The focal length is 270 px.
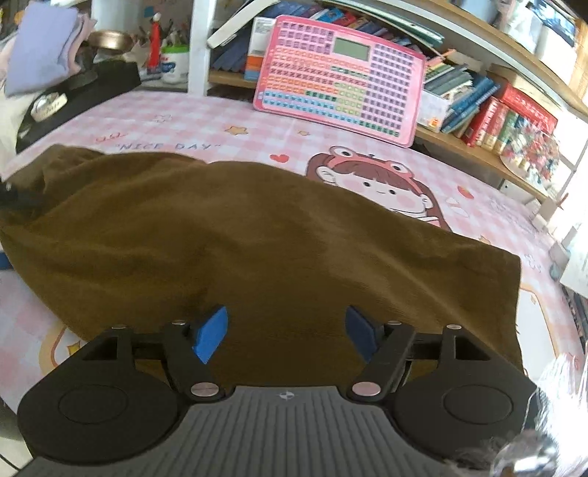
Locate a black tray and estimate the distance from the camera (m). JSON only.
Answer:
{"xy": [74, 99], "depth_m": 0.365}

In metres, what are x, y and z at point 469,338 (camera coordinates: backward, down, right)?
(-0.074, 0.032, 0.063)

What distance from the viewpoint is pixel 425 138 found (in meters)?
0.49

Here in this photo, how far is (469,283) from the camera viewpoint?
0.21 metres

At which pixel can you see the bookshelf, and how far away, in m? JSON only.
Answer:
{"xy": [495, 110], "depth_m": 0.477}

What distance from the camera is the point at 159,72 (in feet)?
1.78

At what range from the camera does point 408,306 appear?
0.18 meters

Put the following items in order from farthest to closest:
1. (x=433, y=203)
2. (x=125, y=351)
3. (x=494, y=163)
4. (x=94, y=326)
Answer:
1. (x=494, y=163)
2. (x=433, y=203)
3. (x=94, y=326)
4. (x=125, y=351)

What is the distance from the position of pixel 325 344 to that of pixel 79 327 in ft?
0.51

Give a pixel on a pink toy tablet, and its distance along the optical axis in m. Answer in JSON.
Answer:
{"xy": [337, 77], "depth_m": 0.443}

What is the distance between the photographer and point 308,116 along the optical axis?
47.0 centimetres

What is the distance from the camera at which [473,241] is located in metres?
0.23

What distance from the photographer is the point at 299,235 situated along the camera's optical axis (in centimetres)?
19.9

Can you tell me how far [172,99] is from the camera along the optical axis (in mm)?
475

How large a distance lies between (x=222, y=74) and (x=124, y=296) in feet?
1.82

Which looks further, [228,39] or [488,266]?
[228,39]

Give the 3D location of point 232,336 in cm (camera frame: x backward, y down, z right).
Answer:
(-15.2, 5.4, -3.1)

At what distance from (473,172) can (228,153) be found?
57.4 cm

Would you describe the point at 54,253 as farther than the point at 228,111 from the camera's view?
No

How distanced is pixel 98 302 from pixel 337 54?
21.16 inches
